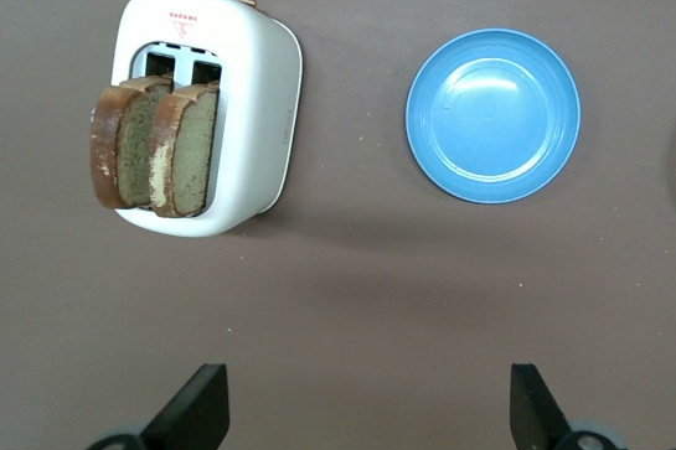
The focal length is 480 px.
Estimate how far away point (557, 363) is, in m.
0.622
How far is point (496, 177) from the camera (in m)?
0.574
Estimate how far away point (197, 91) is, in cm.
38.4
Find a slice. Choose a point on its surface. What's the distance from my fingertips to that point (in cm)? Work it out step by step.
Where the fingertips would meet: pixel (371, 374), depth ≈ 16.4 cm
Slice: pixel (125, 109), depth ≈ 35.6 cm
Ahead = object depth - fingertip depth = 35.6 - 16.4 = 19.2 cm
Right of the fingertips ≈ -19.5 cm
Down from the fingertips ≈ -12.4 cm
Total distance = sqrt(ahead^2 + right^2 + down^2) = sqrt(19.2^2 + (-19.5)^2 + (-12.4)^2) = 30.0 cm
